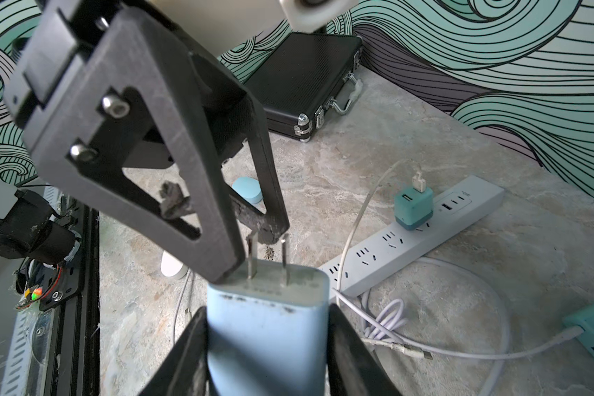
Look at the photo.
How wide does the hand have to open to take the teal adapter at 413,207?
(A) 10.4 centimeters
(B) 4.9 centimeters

(B)

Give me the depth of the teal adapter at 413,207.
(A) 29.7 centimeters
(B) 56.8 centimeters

(A)

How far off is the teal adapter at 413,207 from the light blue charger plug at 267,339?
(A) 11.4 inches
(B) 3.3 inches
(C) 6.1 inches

(A)

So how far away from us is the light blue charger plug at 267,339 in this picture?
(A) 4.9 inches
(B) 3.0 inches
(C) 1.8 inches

(B)

